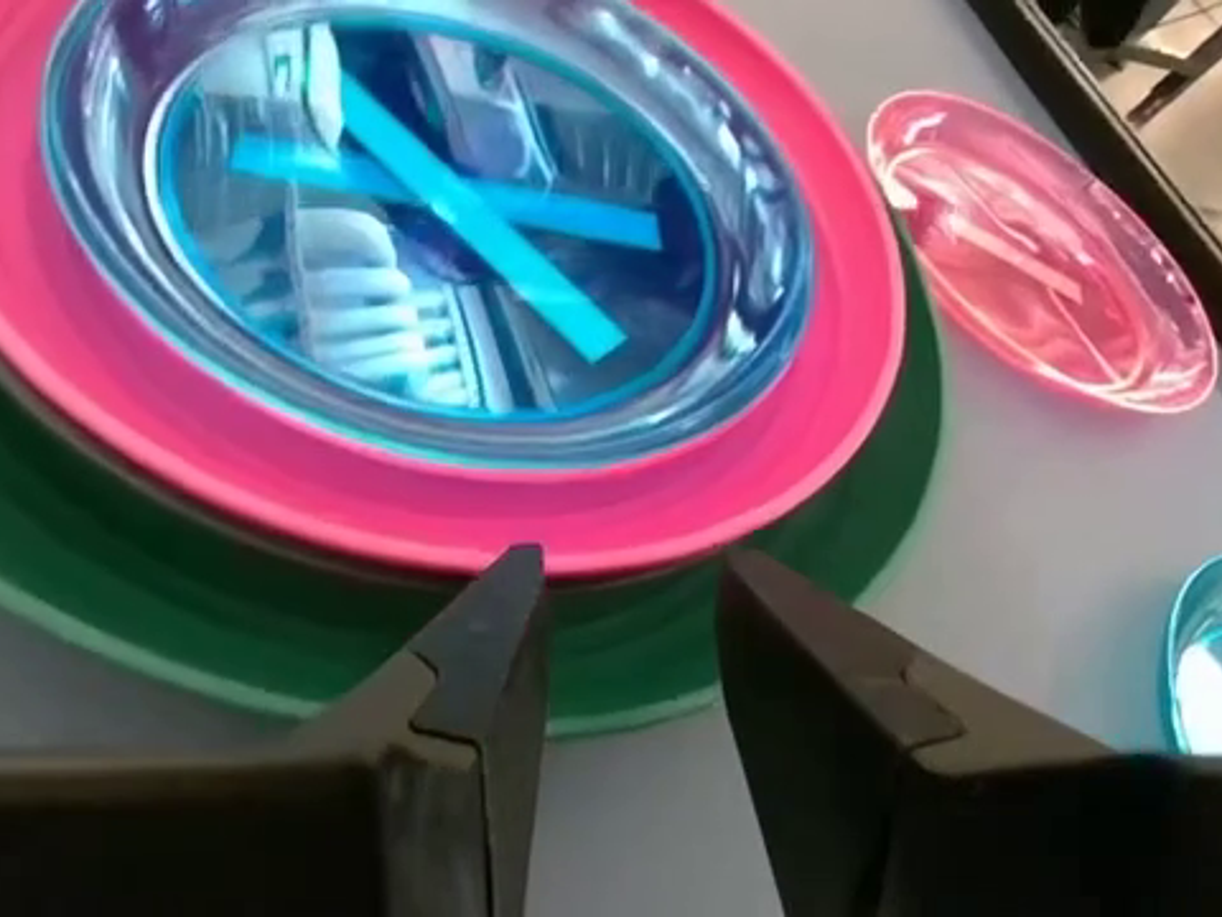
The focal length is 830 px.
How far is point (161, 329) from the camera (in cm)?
12.2
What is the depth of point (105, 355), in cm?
11.9
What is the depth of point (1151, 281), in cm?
33.5
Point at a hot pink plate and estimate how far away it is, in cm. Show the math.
Position in the image: (1055, 276)
Edges: (873, 118), (1202, 400)
Apparent span = √((1202 − 873)² + (400 − 118)²) = 433 px
Real span ≈ 15.4 cm
Distance from the camera = focal length × real span ÷ apparent span = 830 × 15.4 ÷ 433 = 29.5 cm
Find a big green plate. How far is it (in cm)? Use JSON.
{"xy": [225, 620], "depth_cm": 11.0}
